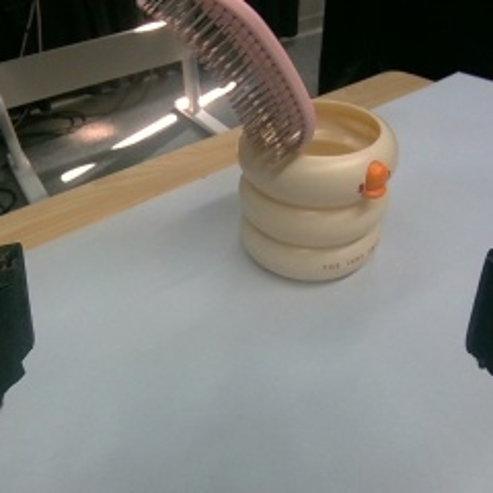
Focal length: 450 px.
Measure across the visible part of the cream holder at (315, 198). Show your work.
Real size: about 12.6 cm
Edges: (318, 101), (318, 280)
Size in pixels = 280 - 101 = 179 px
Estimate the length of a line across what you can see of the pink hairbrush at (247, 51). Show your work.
Real size: about 3.5 cm
Edges: (215, 77), (270, 33)
Size in pixels = sqrt((270 - 215)^2 + (77 - 33)^2) = 70 px
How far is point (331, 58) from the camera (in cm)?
148.8
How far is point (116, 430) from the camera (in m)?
0.24
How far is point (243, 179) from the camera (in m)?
0.31
